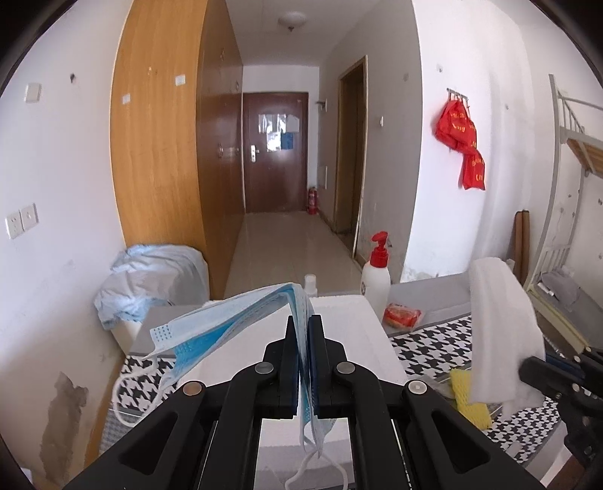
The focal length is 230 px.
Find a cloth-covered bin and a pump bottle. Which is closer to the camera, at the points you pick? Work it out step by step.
Cloth-covered bin: at (150, 279), depth ≈ 97.3 cm
Pump bottle: at (377, 275), depth ≈ 33.9 cm
Compare the depths: 33.9 < 97.3
Closer to the camera: pump bottle
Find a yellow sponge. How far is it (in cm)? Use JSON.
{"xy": [464, 396], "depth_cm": 23.9}
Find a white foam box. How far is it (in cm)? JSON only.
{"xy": [339, 316], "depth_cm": 23.0}
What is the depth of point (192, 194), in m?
1.157
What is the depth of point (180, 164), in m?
1.064
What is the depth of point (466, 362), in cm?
32.3
